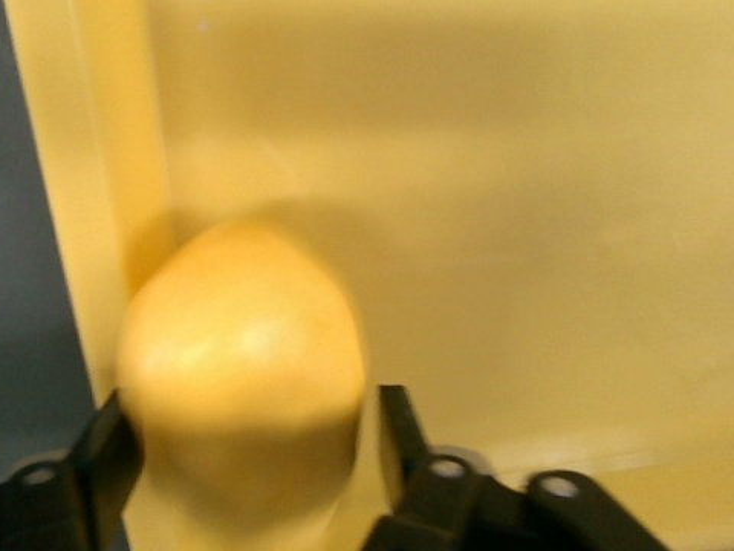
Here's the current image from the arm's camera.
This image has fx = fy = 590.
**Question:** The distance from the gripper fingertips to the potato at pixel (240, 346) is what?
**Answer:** about 47 millimetres

